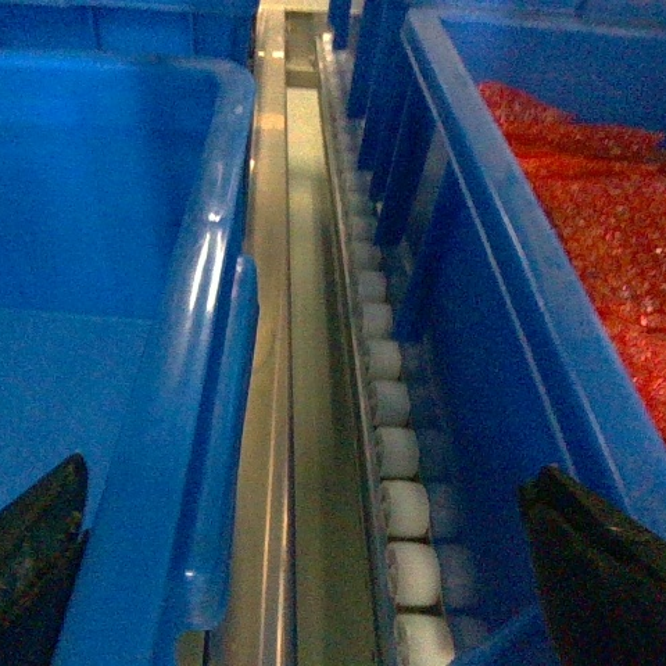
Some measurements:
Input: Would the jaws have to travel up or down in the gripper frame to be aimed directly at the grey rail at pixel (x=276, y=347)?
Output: down
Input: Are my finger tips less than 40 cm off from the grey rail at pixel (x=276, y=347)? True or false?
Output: true
